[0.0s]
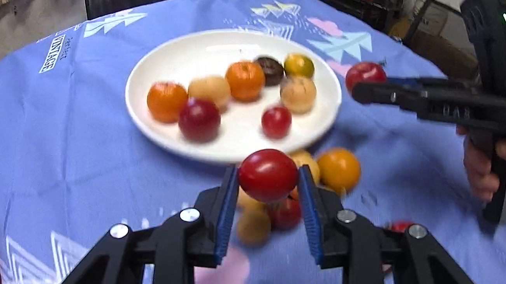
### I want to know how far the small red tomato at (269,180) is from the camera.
110 mm

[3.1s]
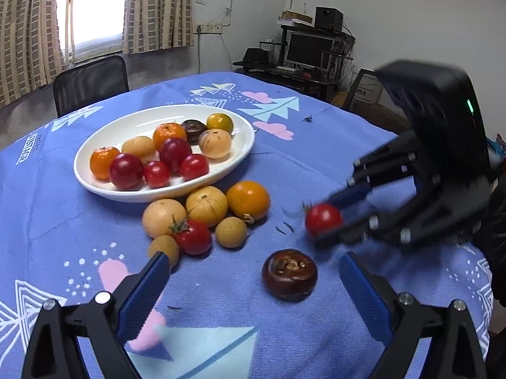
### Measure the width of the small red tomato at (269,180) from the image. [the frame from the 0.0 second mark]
28 mm

